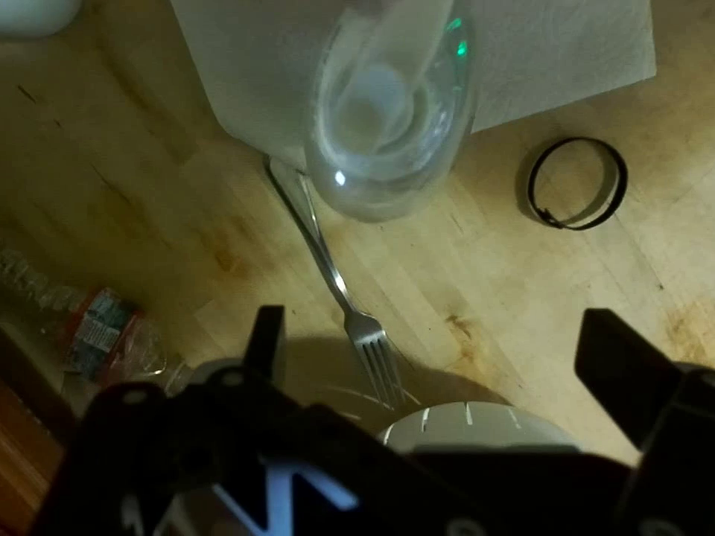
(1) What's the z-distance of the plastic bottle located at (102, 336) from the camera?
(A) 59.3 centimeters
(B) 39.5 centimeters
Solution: B
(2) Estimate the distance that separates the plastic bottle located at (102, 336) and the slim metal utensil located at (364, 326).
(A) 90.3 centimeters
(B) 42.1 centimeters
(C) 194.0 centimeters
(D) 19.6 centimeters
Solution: D
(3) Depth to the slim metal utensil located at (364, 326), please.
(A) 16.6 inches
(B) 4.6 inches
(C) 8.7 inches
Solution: A
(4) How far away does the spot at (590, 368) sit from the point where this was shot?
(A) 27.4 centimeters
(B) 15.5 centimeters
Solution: B
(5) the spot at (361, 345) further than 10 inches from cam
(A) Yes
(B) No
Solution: A
